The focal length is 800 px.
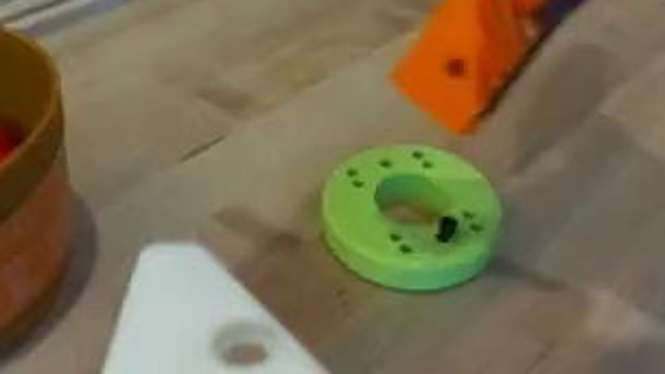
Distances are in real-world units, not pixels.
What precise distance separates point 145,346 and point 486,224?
0.283m

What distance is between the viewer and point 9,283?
30.8 centimetres

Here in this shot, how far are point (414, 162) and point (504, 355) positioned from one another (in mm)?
111

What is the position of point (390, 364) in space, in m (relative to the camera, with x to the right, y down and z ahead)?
(0.025, 0.075, 0.342)

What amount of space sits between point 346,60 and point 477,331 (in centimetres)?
22.4

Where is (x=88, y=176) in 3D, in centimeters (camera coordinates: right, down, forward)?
(-12.9, -0.6, 42.3)

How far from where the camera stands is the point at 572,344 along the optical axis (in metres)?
0.354

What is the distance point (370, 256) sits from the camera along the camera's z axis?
364 mm

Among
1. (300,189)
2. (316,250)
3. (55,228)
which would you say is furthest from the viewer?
(300,189)

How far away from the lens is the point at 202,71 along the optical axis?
0.499m

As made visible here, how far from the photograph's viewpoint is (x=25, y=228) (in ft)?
0.987

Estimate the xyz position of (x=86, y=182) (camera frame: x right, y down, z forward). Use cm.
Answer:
(-12.8, -0.3, 41.9)

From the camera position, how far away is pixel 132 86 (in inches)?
19.05

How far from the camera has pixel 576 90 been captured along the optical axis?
0.501 m

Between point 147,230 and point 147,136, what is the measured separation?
74mm

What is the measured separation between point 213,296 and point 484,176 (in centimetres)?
32.9

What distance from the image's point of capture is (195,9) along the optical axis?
0.554 meters

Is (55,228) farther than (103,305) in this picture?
No

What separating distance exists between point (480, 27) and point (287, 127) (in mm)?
195

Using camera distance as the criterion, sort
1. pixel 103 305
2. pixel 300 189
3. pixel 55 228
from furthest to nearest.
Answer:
pixel 300 189
pixel 103 305
pixel 55 228

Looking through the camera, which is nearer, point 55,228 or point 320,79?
point 55,228

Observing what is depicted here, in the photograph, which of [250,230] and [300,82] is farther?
[300,82]

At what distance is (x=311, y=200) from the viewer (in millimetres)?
416
